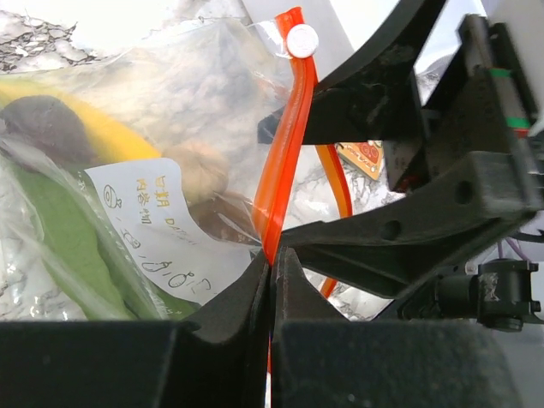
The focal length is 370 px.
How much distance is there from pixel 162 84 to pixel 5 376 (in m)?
0.39

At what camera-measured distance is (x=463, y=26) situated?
0.498ft

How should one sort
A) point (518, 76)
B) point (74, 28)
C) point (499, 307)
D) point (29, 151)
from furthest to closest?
point (499, 307) → point (74, 28) → point (29, 151) → point (518, 76)

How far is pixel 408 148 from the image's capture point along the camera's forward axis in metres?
0.18

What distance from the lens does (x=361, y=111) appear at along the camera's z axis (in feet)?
0.67

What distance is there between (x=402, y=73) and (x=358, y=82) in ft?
0.07

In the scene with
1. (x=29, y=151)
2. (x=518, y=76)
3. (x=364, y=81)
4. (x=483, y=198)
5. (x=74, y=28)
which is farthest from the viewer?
(x=74, y=28)

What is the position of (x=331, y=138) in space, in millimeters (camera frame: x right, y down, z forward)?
(36, -39, 223)

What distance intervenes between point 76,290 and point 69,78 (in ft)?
0.60

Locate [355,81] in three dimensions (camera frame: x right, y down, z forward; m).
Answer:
(0.043, -0.062, 0.186)

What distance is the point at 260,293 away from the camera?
0.321 feet

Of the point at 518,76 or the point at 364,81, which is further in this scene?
the point at 364,81

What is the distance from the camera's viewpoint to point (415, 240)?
0.430 feet

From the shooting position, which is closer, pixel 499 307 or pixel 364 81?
pixel 364 81

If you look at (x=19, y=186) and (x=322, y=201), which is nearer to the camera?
(x=19, y=186)

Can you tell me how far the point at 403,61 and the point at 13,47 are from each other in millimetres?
319

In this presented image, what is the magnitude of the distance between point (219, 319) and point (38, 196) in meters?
0.28

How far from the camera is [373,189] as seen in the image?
0.52m

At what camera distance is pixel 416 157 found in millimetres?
177

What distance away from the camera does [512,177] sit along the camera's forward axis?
10.8cm

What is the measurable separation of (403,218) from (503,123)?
0.149 feet

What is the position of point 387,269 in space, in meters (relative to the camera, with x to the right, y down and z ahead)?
(0.054, 0.031, 0.170)

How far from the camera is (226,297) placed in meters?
0.09
